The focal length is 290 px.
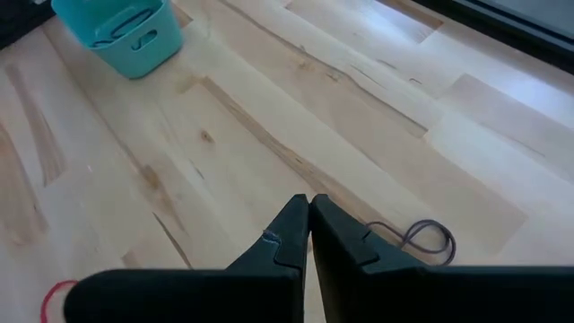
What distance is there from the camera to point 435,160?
24.6 cm

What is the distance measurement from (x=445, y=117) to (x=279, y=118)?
0.502 ft

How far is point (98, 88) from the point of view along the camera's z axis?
0.36 metres

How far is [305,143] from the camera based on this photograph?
274 mm

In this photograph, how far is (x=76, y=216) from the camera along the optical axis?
28.3 centimetres

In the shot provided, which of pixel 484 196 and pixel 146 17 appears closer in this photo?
pixel 484 196

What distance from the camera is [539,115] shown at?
24.6 cm

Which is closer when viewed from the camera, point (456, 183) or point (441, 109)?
point (456, 183)

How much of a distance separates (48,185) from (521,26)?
497 mm

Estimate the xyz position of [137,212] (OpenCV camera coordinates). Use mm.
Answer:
(-138, 49, 273)

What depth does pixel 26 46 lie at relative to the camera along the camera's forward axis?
0.42 metres

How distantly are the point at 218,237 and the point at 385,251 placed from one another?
0.674 feet

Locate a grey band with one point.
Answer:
[421, 237]

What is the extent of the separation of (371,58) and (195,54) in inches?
8.18

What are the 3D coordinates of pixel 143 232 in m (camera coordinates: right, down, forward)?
(-0.128, 0.066, 0.263)

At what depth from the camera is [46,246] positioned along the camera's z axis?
0.27 meters

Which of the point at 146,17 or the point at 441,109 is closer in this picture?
the point at 441,109

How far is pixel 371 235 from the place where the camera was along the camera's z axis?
7.3 centimetres
